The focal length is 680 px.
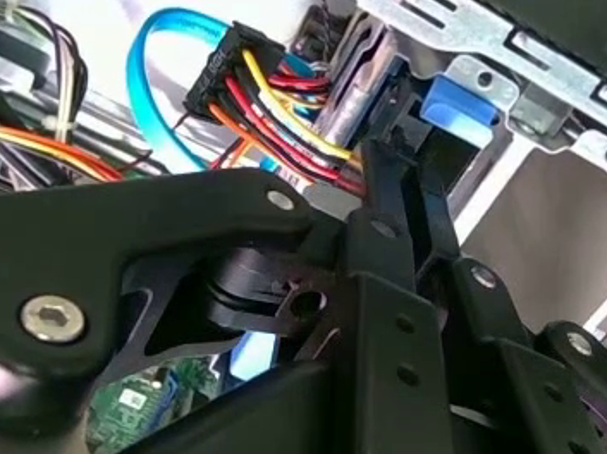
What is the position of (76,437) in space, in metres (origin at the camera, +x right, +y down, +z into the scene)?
(-0.024, 0.023, 0.074)

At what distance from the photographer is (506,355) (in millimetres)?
98

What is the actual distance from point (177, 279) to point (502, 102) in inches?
3.47

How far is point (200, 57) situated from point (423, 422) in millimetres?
261

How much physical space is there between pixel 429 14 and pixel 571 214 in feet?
0.424

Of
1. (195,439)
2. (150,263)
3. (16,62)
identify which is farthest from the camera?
(16,62)

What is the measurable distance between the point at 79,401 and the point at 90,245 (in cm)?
2.1

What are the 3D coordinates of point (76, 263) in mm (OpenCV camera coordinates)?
(-27, 4, 81)

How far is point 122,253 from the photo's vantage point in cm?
8.6

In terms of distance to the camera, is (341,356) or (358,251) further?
(358,251)

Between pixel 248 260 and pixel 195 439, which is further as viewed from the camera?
pixel 248 260

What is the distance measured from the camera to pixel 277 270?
0.116 m

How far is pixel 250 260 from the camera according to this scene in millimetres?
112

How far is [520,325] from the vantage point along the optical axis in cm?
11.6

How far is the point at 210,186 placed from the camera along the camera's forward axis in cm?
11.0

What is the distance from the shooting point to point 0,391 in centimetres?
6.8

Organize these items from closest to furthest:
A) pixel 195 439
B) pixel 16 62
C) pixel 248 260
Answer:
pixel 195 439 → pixel 248 260 → pixel 16 62

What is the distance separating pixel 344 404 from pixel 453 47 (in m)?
0.085

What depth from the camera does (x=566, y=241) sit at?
229 millimetres

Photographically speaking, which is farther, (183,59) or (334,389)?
(183,59)

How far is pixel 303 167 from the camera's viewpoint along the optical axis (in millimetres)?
171

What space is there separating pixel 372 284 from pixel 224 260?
0.026 meters

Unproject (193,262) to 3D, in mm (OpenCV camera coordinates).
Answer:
(-16, 5, 101)
